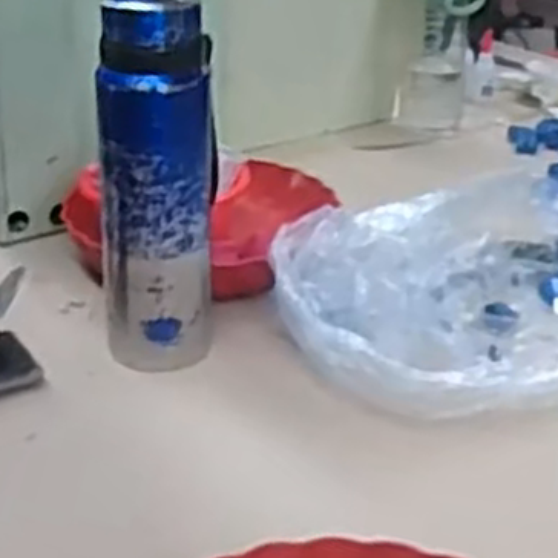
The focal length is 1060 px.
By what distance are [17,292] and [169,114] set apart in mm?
272

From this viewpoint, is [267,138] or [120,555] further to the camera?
[267,138]

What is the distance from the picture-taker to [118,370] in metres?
0.783

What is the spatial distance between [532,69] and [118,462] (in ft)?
2.795

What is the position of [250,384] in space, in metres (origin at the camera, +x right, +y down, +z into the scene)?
(-0.021, 0.076, 0.778)

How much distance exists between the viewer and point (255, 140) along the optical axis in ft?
3.987

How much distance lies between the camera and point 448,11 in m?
1.205

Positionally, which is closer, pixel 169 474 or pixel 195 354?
pixel 169 474

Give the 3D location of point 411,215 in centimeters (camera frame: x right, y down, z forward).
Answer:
(10.1, -4.9, 82.1)

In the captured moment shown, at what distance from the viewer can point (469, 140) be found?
4.122 ft

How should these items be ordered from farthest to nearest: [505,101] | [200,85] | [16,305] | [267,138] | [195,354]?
[505,101]
[267,138]
[16,305]
[195,354]
[200,85]

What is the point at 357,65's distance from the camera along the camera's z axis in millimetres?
1261

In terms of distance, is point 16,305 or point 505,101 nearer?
point 16,305

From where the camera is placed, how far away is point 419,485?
69.3 cm

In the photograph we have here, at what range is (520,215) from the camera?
954 mm

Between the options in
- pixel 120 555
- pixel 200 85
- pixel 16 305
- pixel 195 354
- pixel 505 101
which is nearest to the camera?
pixel 120 555

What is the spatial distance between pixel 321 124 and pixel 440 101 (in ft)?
0.458

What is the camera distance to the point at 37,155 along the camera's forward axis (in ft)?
3.134

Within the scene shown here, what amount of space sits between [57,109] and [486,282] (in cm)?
40.7

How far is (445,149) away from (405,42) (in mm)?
135

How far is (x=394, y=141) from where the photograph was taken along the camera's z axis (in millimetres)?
1265

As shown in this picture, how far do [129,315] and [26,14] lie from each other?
30.3 centimetres

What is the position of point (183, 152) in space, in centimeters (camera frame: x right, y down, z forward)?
(-6.6, -8.7, 72.5)
